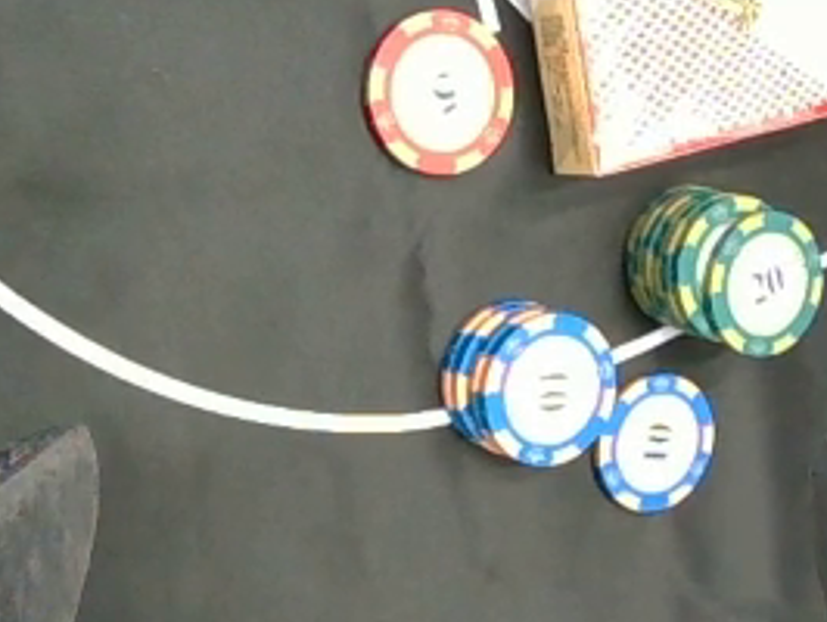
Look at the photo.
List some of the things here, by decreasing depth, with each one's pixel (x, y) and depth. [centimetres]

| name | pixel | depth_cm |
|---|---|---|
| blue poker chip | [657, 446] | 34.5 |
| blue poker chip | [548, 380] | 31.3 |
| red poker chip | [439, 91] | 29.8 |

